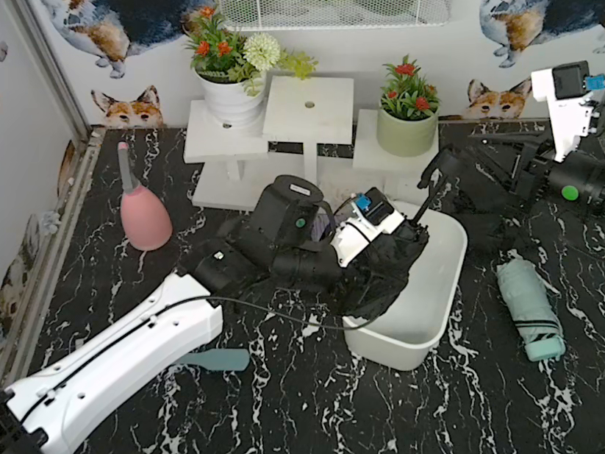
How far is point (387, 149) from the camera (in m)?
0.969
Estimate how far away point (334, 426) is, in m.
0.834
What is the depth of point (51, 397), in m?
0.430
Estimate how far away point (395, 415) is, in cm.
84.6
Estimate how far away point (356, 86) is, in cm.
99.0
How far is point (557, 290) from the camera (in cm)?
98.2
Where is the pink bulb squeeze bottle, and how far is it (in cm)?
(147, 224), 99.8 cm
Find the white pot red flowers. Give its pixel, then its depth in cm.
(229, 74), 90.3 cm
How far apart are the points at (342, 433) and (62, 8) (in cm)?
90.1
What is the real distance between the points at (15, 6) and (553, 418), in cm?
114.3
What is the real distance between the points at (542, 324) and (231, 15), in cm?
71.6
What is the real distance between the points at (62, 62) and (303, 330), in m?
0.731
